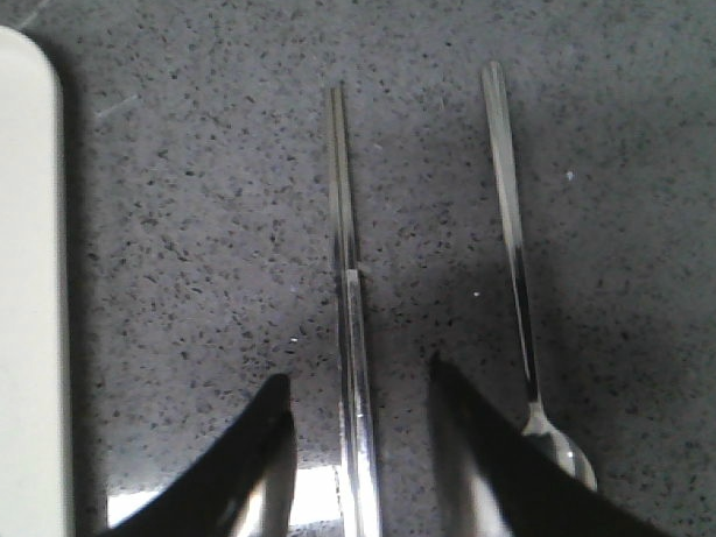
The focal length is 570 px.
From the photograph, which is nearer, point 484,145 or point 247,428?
point 247,428

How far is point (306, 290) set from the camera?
221 millimetres

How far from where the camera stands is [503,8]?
232 mm

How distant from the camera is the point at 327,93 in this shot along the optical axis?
0.753ft

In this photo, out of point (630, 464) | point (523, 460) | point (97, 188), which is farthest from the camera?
point (97, 188)

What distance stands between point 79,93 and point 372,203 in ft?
0.424

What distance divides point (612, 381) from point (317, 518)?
0.117 m

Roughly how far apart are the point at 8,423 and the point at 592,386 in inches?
8.56

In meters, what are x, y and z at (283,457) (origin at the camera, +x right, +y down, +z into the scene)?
(-0.013, 0.032, 0.098)

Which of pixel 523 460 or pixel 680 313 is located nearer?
pixel 523 460

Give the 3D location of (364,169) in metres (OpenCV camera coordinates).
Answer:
(0.003, -0.039, 0.226)

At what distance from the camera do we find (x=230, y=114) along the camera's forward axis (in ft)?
0.760

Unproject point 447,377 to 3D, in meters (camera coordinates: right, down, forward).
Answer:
(0.016, 0.020, 0.107)

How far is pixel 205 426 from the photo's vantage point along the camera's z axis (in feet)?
0.709

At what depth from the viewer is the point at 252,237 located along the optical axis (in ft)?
0.737

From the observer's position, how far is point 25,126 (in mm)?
232

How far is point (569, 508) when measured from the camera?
0.222 feet

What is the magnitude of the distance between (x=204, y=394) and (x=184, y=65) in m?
0.133

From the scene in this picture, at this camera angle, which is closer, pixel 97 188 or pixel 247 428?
pixel 247 428

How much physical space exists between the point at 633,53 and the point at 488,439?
201 millimetres

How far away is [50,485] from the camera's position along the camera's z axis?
0.703 feet

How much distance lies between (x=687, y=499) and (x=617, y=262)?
0.281ft

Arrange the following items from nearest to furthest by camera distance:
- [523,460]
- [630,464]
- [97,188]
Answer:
1. [523,460]
2. [630,464]
3. [97,188]
